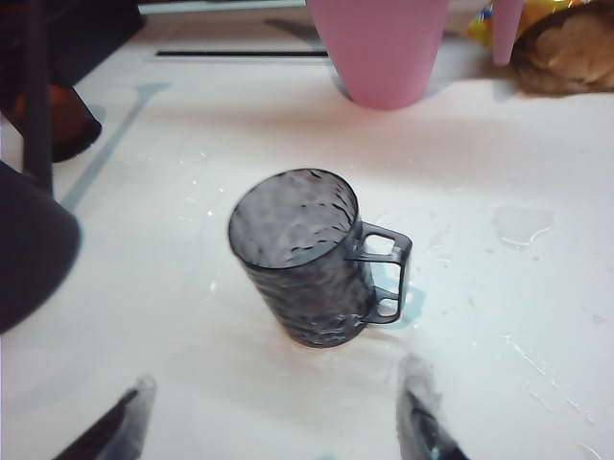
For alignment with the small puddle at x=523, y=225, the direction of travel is right.
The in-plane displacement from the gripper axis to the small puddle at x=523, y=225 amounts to 0.16 metres to the right and 0.08 metres down.
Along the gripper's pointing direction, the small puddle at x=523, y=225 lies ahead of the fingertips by 0.22 metres.
